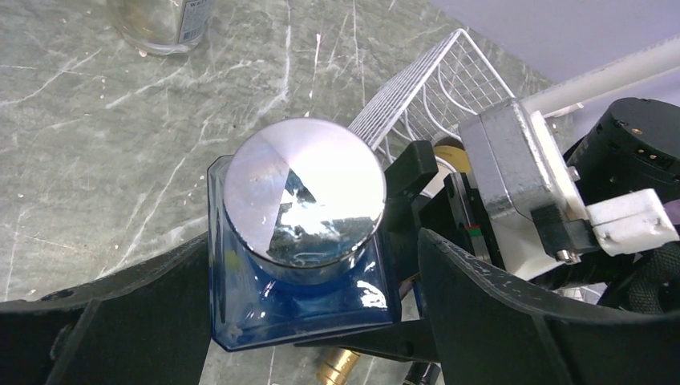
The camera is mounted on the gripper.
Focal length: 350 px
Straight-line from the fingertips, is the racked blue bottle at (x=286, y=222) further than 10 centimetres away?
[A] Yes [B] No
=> B
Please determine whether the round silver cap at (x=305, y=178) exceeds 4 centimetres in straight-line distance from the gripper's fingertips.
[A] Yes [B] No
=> A
